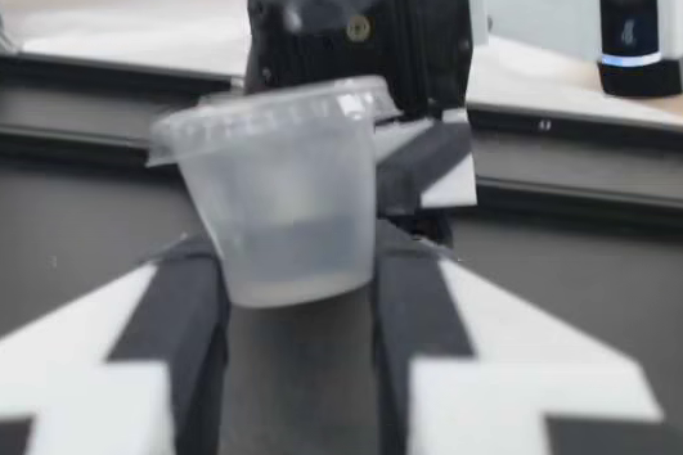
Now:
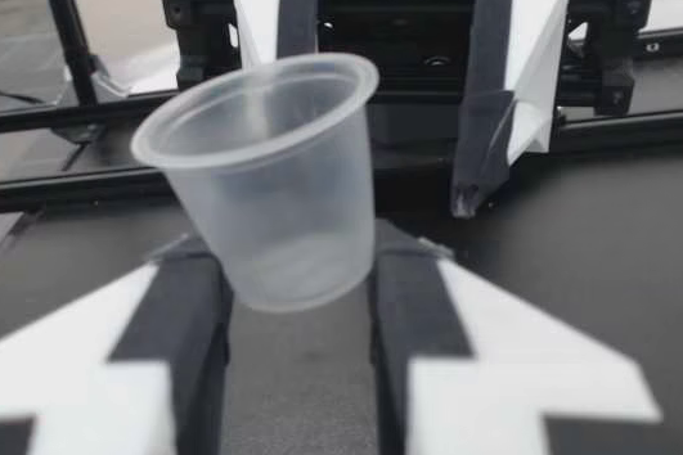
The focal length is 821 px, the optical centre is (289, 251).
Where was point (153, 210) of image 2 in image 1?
[25, 174]
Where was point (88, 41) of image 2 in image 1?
out of view
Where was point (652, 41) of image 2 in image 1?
[546, 119]
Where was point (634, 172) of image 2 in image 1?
[512, 237]
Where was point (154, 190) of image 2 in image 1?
[32, 154]
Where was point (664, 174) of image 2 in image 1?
[539, 244]
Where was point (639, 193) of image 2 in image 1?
[514, 258]
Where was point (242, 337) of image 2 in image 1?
hidden
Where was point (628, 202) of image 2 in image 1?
[503, 264]
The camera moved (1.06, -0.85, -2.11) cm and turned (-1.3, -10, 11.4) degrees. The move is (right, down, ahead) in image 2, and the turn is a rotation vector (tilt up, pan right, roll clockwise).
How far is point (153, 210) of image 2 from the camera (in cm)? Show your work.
Same point in image 1: (25, 174)
Lens distortion: small
With the camera's turn undone = (25, 174) rotated by (1.3, 10, -11.4) degrees = (164, 197)
Parallax in y = 197 − 210 = -13 px
Pixels from centre = 197 − 251 = -54 px
Depth = (focal length × move down − pixels from centre × move ahead) ÷ parallax = (821 × (-0.85) − (-54) × (-2.11)) ÷ (-13) = (-697.85 − 113.94) ÷ (-13) = -811.79 ÷ (-13) = 62.4 cm
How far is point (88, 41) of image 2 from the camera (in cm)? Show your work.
Same point in image 1: out of view, so can't triangulate
Estimated depth ≈ 81.6 cm
